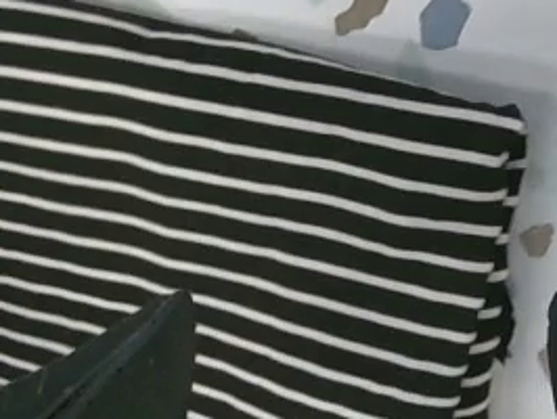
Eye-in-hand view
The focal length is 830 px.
### Please estimate how far the spot at (516,323) lies from the spot at (135,212).
(1) 59 millimeters
(2) 240 millimeters
(3) 30 millimeters
(4) 120 millimeters
4

### Please estimate how far the spot at (84,57) lies from the spot at (153,392).
(1) 78 millimeters
(2) 150 millimeters
2

### Please estimate how far the spot at (545,24) lies from the spot at (38,241).
(1) 177 millimeters
(2) 98 millimeters
1

### does the camera sit more than 90 millimeters from the spot at (545,24)
(1) No
(2) Yes
2

### Need the farther of the spot at (153,392) and the spot at (38,241) from the camera.
(1) the spot at (38,241)
(2) the spot at (153,392)
1

